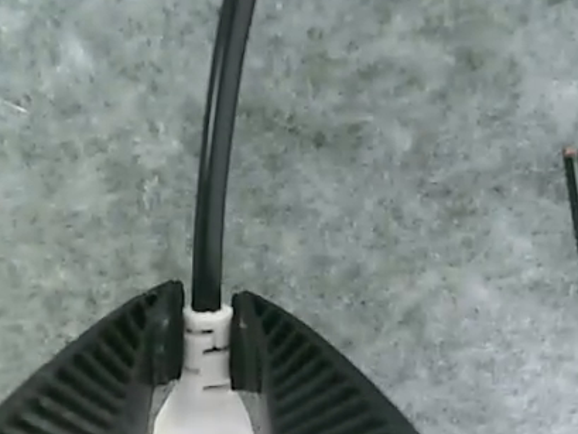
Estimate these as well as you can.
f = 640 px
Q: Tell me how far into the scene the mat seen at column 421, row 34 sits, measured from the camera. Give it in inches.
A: 5.3
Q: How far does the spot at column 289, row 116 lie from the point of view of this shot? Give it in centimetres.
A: 13.2
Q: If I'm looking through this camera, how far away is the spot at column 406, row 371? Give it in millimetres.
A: 152
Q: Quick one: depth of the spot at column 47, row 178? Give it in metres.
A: 0.126
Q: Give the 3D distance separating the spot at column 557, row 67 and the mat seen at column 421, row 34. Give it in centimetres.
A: 3.1
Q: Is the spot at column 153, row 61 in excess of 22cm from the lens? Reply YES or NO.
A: NO
